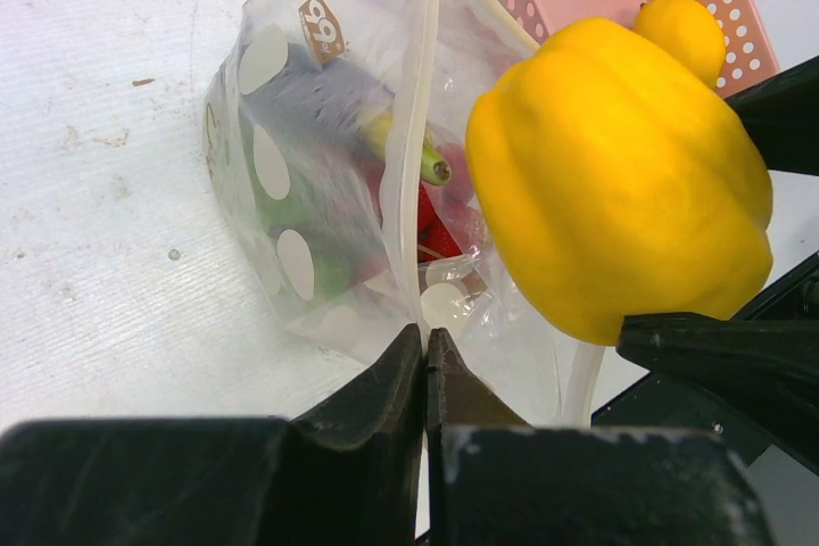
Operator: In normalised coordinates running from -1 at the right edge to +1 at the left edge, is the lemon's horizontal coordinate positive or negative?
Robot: negative
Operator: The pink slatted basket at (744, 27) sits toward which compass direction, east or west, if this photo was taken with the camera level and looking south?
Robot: west
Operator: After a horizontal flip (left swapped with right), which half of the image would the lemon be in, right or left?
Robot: left
